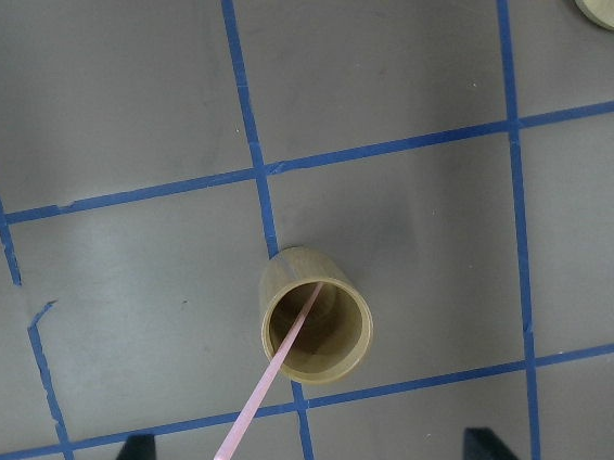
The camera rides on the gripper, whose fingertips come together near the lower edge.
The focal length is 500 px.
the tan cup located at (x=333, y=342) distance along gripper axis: 10.0 inches
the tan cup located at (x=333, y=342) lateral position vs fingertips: 1.6 inches to the right
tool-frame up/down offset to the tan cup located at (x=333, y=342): 1.5 inches down
